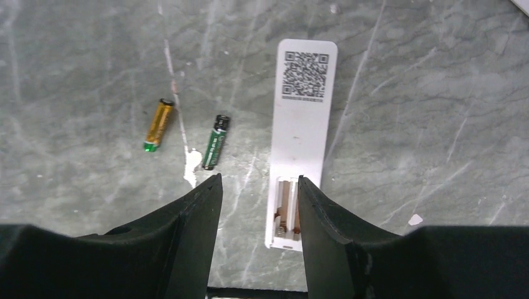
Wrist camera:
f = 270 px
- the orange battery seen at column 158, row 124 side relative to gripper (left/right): left
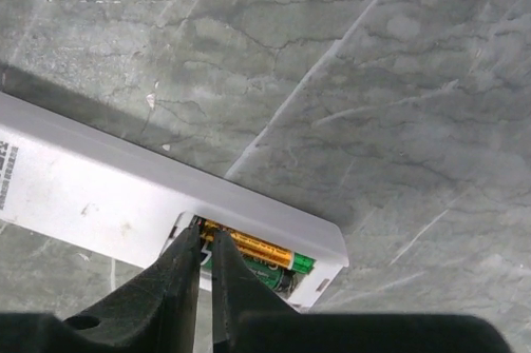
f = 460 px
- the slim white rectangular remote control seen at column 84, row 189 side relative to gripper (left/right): left
